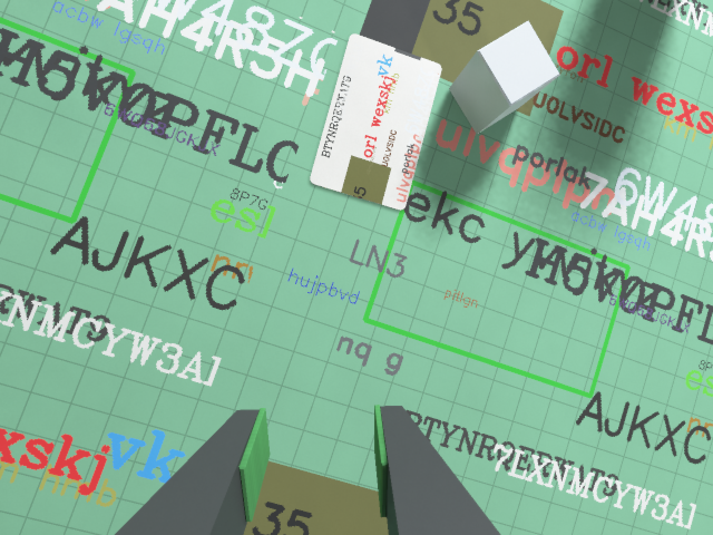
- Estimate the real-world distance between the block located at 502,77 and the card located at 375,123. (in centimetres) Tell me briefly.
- About 6.5 cm, straight-line.
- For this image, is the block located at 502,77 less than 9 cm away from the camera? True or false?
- False
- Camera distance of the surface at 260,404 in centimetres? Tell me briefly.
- Roughly 18.5 cm from the viewpoint.
